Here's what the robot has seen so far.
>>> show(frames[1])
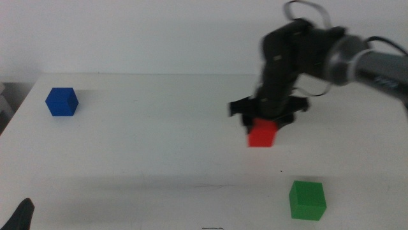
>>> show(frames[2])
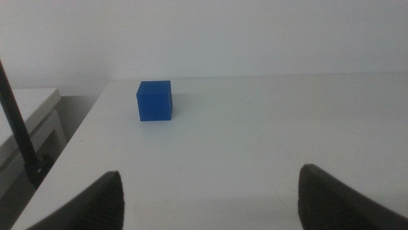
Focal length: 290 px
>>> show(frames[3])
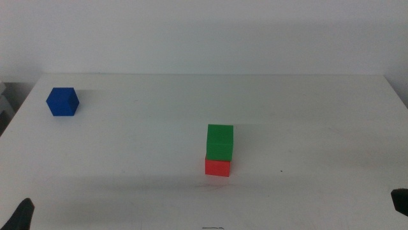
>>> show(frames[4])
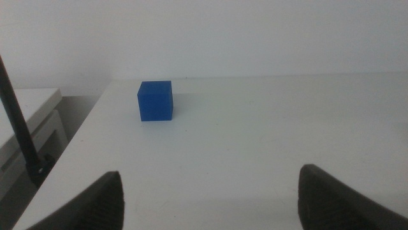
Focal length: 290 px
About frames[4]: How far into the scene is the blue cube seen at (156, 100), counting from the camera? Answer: 47.2 cm
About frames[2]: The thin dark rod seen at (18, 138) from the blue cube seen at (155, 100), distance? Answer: 21.7 cm
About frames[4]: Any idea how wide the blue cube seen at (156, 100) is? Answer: 5.5 cm
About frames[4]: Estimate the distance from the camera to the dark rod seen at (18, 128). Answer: 44.4 cm
